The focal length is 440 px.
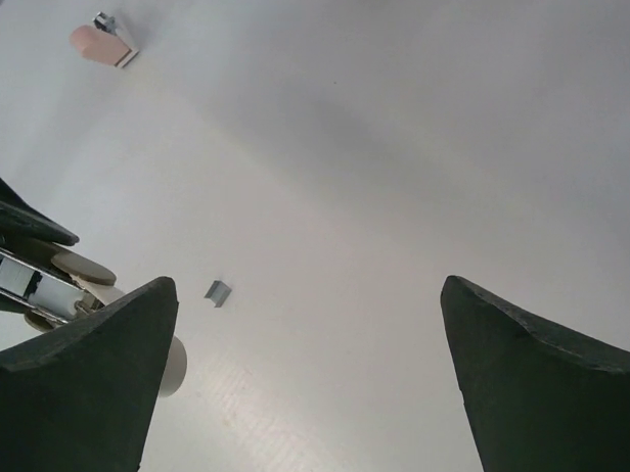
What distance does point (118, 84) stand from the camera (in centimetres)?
42.0

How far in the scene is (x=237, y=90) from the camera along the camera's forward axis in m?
0.37

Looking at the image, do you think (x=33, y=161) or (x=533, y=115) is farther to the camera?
(x=33, y=161)

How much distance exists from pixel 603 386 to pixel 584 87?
0.26m

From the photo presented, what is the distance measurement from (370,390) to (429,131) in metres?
0.18

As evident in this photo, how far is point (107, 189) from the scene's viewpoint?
0.40 metres

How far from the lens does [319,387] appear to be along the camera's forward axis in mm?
298

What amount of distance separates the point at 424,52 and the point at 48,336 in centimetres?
29.8

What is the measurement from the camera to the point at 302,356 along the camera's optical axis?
0.31m

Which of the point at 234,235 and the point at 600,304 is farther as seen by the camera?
the point at 234,235

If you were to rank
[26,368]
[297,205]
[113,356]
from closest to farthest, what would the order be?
[26,368] < [113,356] < [297,205]

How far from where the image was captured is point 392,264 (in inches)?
11.59

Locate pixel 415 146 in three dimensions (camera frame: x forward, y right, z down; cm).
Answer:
(30.2, 6.9, -6.1)

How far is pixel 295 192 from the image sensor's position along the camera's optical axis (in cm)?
33.0

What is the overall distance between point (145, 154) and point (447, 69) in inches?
10.31

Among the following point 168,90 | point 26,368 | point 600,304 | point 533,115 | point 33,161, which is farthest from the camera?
point 33,161

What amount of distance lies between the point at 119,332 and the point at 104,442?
0.02 meters

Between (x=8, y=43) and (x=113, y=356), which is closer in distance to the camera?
(x=113, y=356)

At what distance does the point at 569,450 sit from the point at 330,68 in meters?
0.31

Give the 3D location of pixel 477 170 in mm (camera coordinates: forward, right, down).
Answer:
(284, 105, -43)

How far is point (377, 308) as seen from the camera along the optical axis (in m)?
0.29

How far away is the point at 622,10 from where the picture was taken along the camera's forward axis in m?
0.27

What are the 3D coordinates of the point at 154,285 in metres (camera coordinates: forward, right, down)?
(0.130, -0.048, 0.015)
